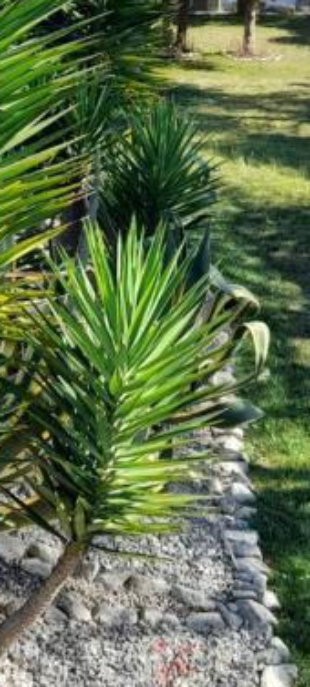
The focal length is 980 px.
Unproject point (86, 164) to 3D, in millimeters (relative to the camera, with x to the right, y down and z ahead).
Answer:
(-236, -620, 3351)

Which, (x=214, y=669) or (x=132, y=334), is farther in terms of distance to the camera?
(x=214, y=669)

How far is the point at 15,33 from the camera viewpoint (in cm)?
283

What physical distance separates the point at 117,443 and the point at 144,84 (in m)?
2.29

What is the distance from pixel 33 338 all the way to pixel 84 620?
168cm

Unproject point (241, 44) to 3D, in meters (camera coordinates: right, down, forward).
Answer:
(2.02, -6.90, 22.09)

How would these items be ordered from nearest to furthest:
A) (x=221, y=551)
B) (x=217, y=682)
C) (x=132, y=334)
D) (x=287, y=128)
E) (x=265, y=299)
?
1. (x=132, y=334)
2. (x=217, y=682)
3. (x=221, y=551)
4. (x=265, y=299)
5. (x=287, y=128)

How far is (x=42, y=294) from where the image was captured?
3.13 m

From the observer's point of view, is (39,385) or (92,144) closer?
(39,385)

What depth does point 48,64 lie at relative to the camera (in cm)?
293

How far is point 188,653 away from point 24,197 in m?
2.13

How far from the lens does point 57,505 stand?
306 cm

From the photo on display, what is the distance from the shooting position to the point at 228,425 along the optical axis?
18.3 feet

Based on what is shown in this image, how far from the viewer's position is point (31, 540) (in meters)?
4.69

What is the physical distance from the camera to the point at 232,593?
15.2 ft

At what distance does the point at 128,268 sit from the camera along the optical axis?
286 centimetres

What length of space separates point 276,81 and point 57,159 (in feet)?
51.3

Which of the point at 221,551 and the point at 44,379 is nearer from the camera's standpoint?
the point at 44,379

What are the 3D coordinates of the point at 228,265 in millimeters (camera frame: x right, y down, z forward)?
(668, -721, 8926)

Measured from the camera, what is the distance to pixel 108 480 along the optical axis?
112 inches

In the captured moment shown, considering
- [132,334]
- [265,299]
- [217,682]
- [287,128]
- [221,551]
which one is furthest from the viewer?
[287,128]

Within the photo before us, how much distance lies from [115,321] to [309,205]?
28.5 ft

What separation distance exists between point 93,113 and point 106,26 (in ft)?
1.53
